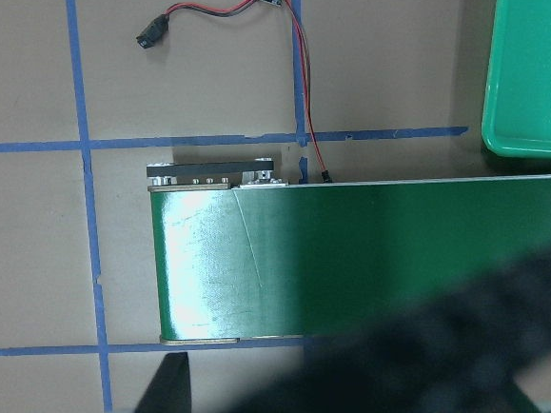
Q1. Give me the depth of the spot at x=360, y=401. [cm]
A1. approx. 13.8 cm

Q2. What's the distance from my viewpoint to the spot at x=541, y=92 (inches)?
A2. approx. 18.7 in

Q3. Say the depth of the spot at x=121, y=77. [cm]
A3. approx. 48.1 cm

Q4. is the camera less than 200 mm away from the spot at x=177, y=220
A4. no

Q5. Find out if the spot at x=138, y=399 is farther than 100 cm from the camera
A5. no

